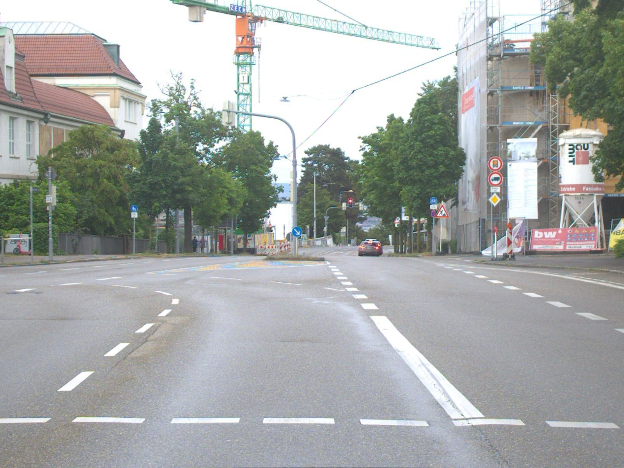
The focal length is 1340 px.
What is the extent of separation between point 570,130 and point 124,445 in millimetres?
69543

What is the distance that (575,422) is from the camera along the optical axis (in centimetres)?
1020

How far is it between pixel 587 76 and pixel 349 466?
40.7m

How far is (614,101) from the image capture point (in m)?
45.4

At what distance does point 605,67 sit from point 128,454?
42872mm

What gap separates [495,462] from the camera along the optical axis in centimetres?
833

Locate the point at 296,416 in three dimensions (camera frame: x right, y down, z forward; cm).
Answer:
(-12, 139, 1024)

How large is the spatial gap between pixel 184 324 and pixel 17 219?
50.2 m

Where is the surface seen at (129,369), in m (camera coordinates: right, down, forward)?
(-1.81, 1.34, 13.25)

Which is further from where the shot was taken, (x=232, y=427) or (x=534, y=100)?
(x=534, y=100)

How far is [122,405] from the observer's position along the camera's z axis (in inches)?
421

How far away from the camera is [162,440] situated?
9.02 meters

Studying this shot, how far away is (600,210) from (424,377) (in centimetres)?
6029

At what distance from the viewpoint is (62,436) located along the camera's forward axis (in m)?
9.25

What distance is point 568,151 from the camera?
7618 cm

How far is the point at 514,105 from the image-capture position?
256 ft

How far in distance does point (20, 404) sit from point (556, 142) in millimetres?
67732

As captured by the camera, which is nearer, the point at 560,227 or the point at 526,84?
the point at 560,227

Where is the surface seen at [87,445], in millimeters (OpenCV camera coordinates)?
(-1473, 1379, 8768)

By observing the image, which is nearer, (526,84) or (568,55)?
(568,55)

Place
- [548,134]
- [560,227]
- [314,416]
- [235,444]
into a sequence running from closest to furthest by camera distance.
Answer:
[235,444] → [314,416] → [560,227] → [548,134]

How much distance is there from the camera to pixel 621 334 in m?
18.3

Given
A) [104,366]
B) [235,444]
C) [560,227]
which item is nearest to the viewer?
[235,444]
